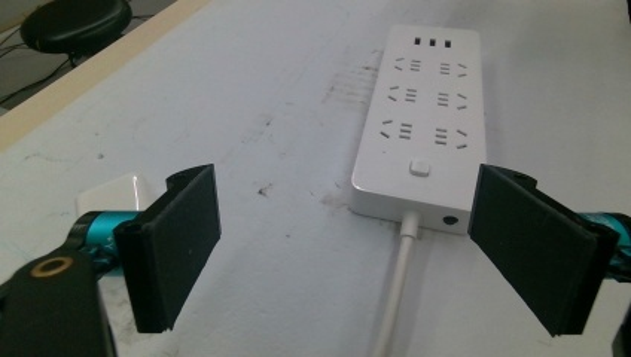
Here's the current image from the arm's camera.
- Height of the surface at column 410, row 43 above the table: 3 centimeters
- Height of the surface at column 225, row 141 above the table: 0 centimeters
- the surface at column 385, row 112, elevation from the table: 3 centimeters
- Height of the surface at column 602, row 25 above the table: 0 centimeters
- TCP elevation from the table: 11 centimeters
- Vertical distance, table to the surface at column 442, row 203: 3 centimeters
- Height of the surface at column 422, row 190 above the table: 3 centimeters
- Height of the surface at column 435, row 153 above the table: 3 centimeters
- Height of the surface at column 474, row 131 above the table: 3 centimeters
